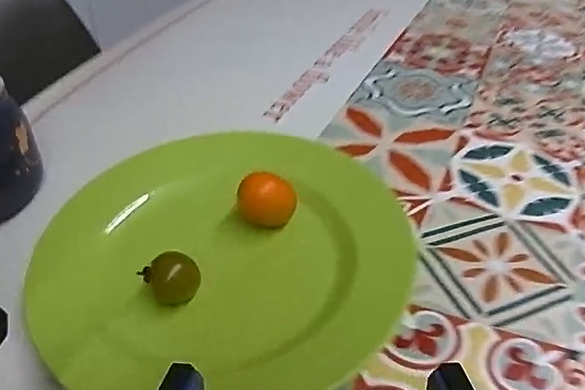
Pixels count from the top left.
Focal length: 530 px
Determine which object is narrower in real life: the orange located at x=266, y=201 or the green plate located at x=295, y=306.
the orange

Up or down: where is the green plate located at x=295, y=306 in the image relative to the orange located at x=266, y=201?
down

